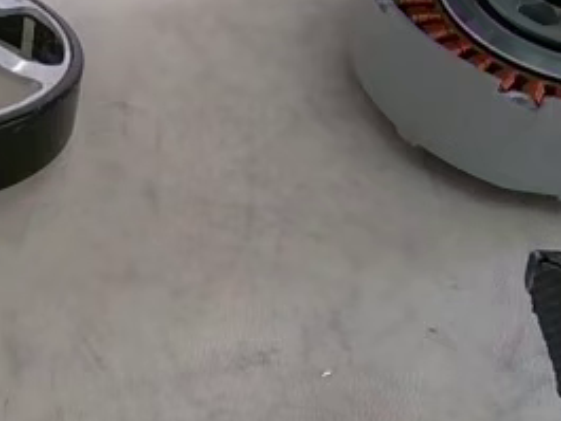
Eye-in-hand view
How far away does pixel 142,218 sit from the point where this was shot?
Answer:
roughly 13.6 cm
whats closer to the camera pixel 242,87 or pixel 339,326
Answer:
pixel 339,326
So how far is pixel 134,75 from pixel 242,87?
Answer:
roughly 2.1 cm
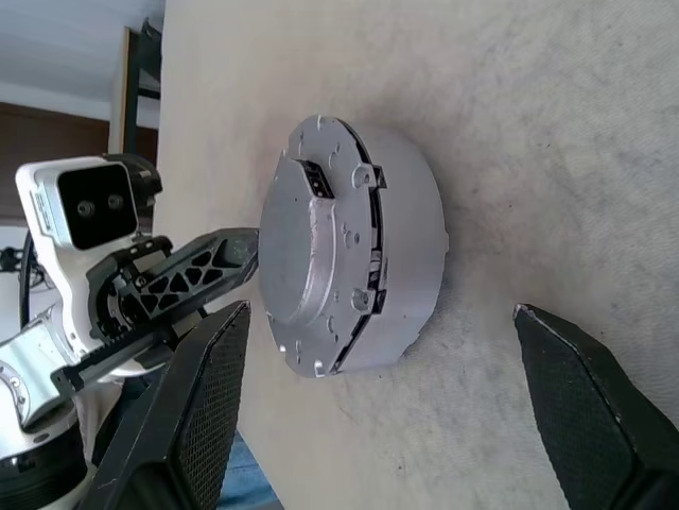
How far away does pixel 595,344 sit from the point where this was shot?
Answer:
roughly 7.7 cm
whats closer to the camera pixel 580,165 or pixel 53,403
Answer:
pixel 580,165
So how far is pixel 526,269 from pixel 53,403?
Answer:
roughly 25.9 cm
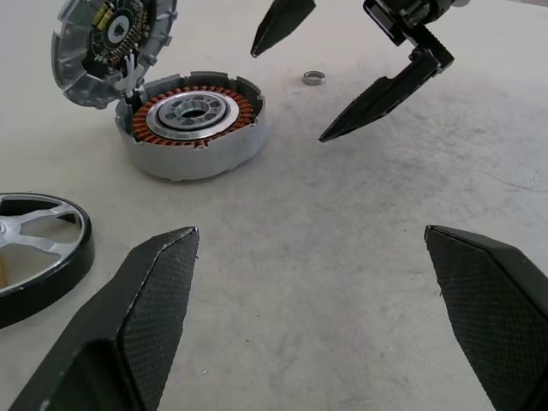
How far away does pixel 500,98 sit from the point where this was shot?
Answer:
roughly 24.6 cm
whats closer to the camera pixel 189,237 or pixel 253,110
Answer:
pixel 189,237
So how far is pixel 164,217 from pixel 493,342?
Answer:
roughly 13.2 cm
